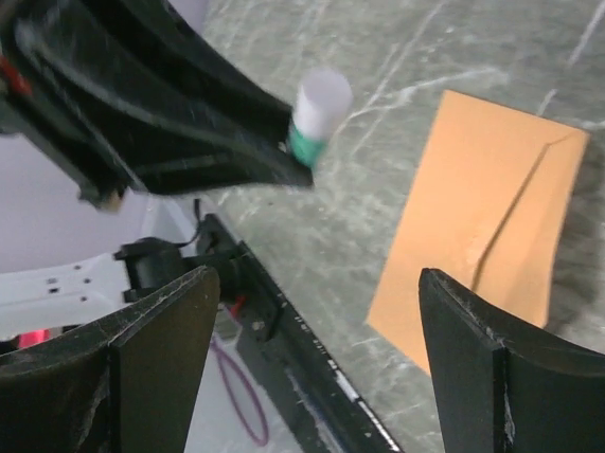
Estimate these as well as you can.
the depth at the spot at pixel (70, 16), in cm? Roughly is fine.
15cm

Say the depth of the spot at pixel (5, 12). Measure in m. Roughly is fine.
0.15m

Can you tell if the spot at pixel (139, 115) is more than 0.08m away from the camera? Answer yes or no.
Yes

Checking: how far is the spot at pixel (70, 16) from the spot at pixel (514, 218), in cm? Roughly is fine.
29cm

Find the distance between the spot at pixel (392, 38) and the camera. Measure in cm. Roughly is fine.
40cm

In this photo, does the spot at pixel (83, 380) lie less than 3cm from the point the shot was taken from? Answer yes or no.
No

